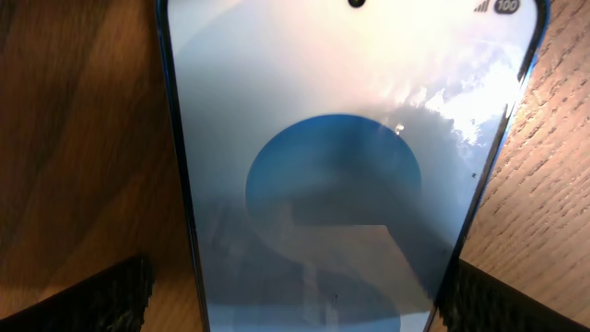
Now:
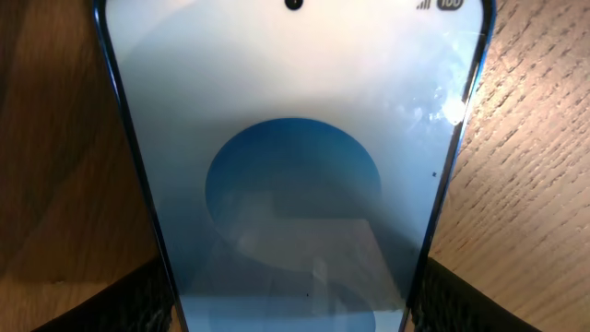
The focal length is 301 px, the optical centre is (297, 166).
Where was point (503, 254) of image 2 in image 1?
[531, 281]
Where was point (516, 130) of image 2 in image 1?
[547, 160]
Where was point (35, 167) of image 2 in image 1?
[84, 189]
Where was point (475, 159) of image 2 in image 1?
[504, 187]
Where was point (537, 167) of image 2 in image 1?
[568, 196]
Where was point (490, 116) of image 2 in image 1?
[521, 147]
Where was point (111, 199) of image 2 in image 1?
[151, 220]
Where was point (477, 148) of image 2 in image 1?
[507, 177]
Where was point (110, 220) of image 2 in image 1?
[148, 240]
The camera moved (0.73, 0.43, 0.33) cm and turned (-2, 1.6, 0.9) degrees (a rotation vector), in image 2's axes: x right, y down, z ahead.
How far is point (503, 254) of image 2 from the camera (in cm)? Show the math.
Match in image 1: (531, 281)
Lens distortion: small
Without the rotation = (531, 281) rotated by (2, -1.6, -0.9) degrees = (517, 263)
Parallax in x = 517 − 503 = 14 px
Pixels from centre = 517 − 297 = 220 px
Depth = (focal length × move right − pixels from centre × move ahead) / parallax = (301 × 0.73 − 220 × 0.33) / 14 = (219.73 − 72.6) / 14 = 147.13 / 14 = 10.5 cm
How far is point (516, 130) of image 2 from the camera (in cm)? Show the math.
Match in image 1: (547, 160)
Lens distortion: small
Without the rotation = (547, 160) rotated by (2, -1.6, -0.9) degrees = (533, 146)
Parallax in x = 533 − 516 = 17 px
Pixels from centre = 533 − 297 = 236 px
Depth = (focal length × move right − pixels from centre × move ahead) / parallax = (301 × 0.73 − 236 × 0.33) / 17 = (219.73 − 77.88) / 17 = 141.85 / 17 = 8.3 cm
